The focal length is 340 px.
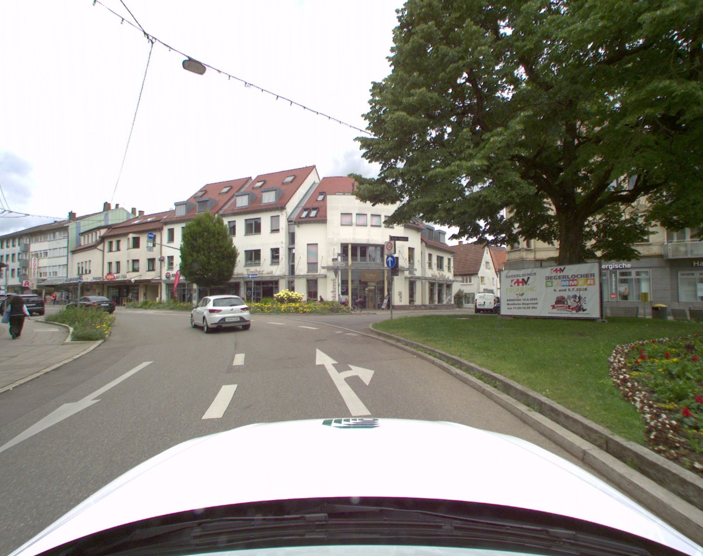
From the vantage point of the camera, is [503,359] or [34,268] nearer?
[503,359]

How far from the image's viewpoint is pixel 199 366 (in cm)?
726

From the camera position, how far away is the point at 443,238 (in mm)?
42973

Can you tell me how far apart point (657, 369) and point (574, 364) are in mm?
948

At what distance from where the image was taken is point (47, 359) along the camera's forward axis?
847cm

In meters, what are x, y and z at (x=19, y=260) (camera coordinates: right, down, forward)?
(-55.55, -2.80, 56.36)

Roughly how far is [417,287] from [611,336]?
28.1 m

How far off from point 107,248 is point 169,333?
41.1m

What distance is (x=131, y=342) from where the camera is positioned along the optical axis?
461 inches

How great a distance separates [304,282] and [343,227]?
6371mm

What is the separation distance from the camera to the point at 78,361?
27.6 ft

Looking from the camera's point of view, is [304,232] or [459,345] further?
[304,232]

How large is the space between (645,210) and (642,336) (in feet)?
34.9

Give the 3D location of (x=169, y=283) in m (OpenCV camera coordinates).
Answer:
(-20.96, 0.64, 39.06)

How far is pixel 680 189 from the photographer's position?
375 inches

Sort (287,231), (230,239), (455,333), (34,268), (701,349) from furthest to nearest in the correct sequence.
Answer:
1. (34,268)
2. (287,231)
3. (230,239)
4. (455,333)
5. (701,349)

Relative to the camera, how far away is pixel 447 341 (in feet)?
26.7

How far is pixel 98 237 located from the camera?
4524 cm

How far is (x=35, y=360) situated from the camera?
8.34 m

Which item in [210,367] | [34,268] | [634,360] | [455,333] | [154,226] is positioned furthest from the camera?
[34,268]

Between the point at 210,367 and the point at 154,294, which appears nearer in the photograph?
the point at 210,367

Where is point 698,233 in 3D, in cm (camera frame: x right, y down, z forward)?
(1345, -168, 1365)

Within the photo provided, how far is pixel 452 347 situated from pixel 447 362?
748mm
